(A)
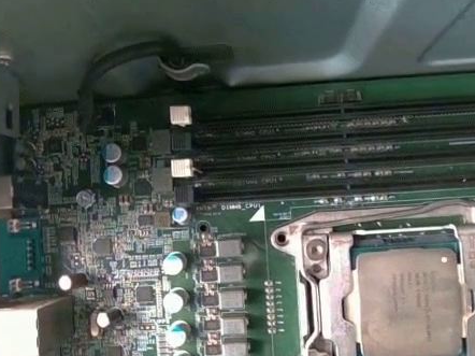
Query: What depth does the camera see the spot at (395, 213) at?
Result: 168 millimeters.
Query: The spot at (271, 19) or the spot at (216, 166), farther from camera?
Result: The spot at (216, 166).
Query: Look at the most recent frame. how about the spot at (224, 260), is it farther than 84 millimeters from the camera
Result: Yes.
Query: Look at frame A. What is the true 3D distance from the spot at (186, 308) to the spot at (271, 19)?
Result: 115 millimeters.
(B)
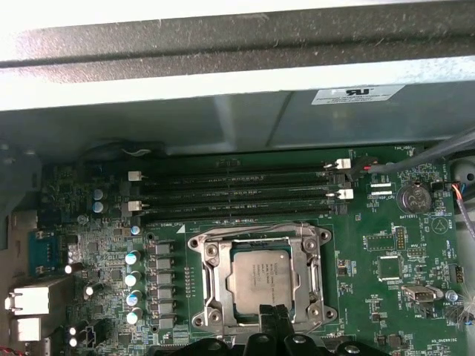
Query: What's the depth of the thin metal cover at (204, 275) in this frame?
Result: 206 millimeters.
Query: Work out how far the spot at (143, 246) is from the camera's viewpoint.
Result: 213 millimeters.
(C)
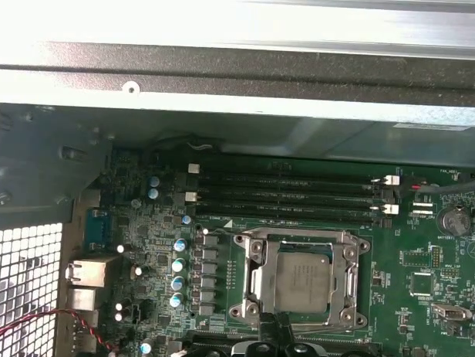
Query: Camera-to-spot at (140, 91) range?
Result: 88 millimeters.
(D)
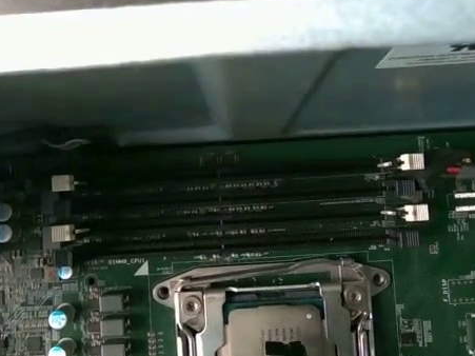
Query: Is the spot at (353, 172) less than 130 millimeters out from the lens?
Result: No.
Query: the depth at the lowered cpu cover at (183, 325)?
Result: 178 millimeters.
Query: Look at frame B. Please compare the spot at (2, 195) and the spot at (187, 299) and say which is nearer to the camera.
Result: The spot at (2, 195).
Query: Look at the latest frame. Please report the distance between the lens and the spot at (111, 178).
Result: 185 millimeters.
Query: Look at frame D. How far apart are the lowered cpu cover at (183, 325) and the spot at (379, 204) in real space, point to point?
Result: 99 millimeters.
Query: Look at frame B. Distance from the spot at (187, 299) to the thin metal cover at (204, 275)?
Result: 22 millimeters.
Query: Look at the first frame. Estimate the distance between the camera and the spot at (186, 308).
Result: 173 millimeters.
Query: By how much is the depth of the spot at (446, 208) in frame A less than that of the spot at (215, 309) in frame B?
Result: 37 millimeters.
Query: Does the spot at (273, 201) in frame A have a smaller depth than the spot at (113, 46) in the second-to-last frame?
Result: No.
